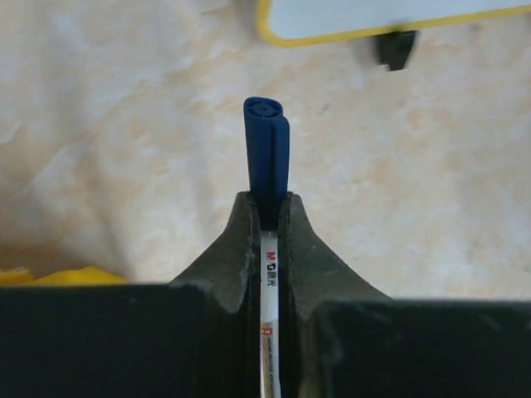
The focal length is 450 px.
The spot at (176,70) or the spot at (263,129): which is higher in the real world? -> The spot at (263,129)
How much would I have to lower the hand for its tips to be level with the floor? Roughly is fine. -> 6 in
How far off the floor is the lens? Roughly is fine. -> 11 in
